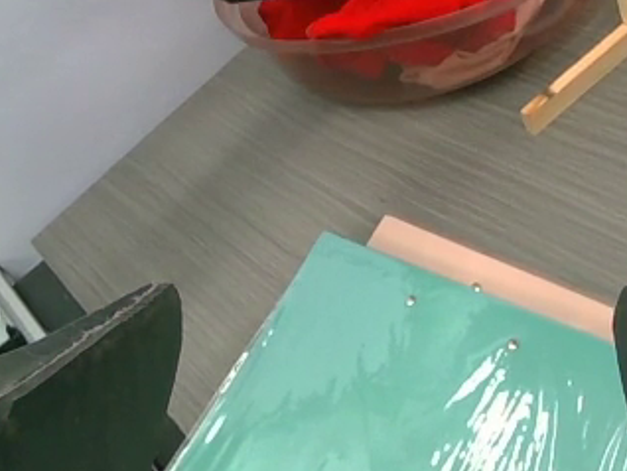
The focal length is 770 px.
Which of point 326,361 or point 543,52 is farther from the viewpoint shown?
point 543,52

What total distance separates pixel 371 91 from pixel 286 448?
13.00 inches

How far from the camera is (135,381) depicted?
0.13m

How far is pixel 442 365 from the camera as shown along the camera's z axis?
1.698ft

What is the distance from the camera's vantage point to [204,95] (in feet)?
2.94

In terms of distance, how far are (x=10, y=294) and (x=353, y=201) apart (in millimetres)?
384

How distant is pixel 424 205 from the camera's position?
64.2 cm

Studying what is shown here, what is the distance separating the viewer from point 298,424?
0.56 meters

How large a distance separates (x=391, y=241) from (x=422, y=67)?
0.16 meters

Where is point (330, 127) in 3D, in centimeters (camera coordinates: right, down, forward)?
(1.8, -10.7, 76.0)

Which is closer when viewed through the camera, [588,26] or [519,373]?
[519,373]

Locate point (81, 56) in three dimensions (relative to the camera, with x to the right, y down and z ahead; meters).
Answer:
(-0.241, -0.190, 0.838)

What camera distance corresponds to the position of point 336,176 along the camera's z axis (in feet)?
2.34

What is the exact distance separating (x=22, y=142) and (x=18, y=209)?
0.247 ft

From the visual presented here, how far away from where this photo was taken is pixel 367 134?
72.9 cm

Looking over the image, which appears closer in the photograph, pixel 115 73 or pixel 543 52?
pixel 543 52

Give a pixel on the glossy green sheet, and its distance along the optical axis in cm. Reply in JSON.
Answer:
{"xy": [424, 446], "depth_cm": 49.7}

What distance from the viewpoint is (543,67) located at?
0.67 metres
